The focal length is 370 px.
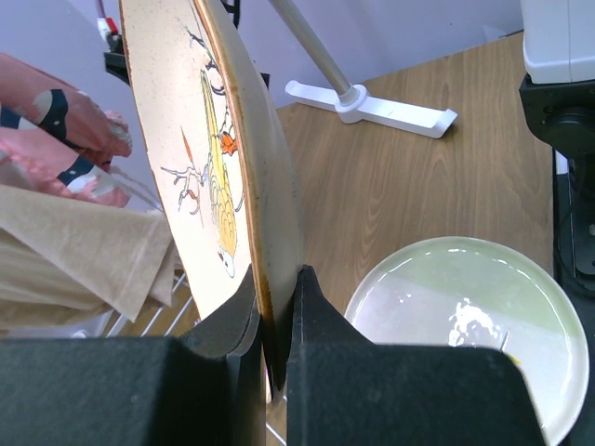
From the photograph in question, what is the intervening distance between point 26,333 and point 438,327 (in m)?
0.657

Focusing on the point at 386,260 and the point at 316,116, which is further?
the point at 316,116

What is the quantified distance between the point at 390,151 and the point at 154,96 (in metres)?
0.363

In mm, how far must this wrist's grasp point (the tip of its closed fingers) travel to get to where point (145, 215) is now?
230

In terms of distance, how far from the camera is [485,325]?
31.9 cm

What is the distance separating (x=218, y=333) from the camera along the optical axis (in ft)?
0.263

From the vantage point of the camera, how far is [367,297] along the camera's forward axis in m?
0.401

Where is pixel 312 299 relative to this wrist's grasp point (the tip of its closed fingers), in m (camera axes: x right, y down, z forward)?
(0.010, 0.002, -0.046)

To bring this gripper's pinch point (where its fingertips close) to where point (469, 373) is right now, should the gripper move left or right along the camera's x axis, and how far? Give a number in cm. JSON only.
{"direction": "right", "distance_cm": 2.1}

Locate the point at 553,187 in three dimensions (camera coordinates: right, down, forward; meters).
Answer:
(0.250, -0.040, 0.355)

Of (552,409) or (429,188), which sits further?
(429,188)

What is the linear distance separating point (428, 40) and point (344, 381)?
668mm

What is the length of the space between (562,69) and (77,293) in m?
0.623

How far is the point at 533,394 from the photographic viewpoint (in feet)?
0.904

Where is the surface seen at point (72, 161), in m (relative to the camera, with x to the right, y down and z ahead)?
(-0.186, -0.054, 0.295)

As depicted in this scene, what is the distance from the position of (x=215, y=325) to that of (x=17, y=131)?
0.913ft

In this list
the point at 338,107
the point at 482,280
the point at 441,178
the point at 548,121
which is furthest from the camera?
the point at 338,107

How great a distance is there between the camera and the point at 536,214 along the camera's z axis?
1.149 feet

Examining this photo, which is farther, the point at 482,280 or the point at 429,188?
the point at 429,188

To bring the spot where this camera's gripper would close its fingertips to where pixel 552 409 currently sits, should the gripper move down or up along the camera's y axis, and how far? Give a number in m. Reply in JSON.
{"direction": "down", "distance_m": 0.115}

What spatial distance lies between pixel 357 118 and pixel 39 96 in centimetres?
41.2

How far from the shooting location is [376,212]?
0.462 m

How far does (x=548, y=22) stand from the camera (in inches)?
8.39

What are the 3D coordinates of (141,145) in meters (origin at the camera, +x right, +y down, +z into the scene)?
(-0.353, -0.183, 0.808)

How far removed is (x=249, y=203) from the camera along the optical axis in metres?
0.092

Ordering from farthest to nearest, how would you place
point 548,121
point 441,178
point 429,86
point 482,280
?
point 429,86
point 441,178
point 482,280
point 548,121

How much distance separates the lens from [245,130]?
9.0cm
